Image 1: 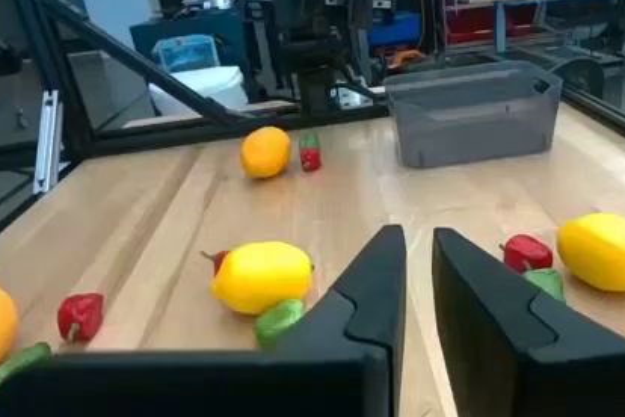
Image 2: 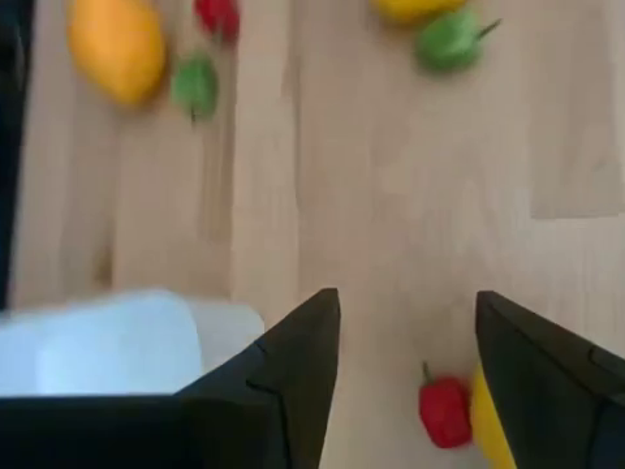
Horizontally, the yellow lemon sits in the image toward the left.
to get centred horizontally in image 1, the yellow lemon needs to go left.
